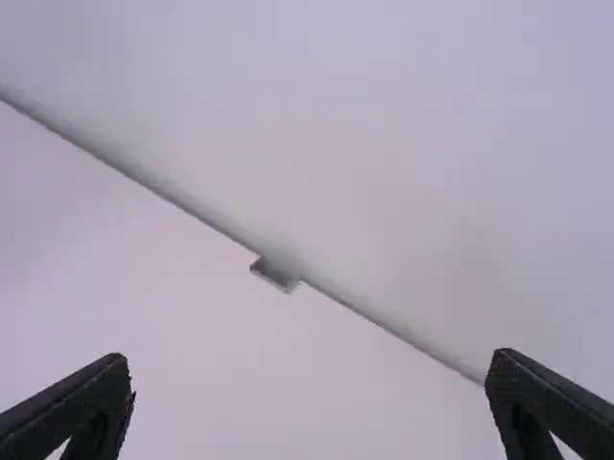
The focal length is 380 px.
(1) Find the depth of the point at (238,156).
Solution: Looks like 48.0 cm.
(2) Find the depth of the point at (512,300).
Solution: Looks like 40.0 cm.
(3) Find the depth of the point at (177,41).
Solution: Looks like 43.1 cm.
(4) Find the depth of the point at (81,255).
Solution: Looks like 46.4 cm.
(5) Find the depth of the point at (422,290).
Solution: Looks like 45.2 cm.
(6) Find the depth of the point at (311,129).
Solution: Looks like 40.8 cm.
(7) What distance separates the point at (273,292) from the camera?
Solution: I'd estimate 49.5 cm.
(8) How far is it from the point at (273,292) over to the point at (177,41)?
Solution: Around 32.4 cm.
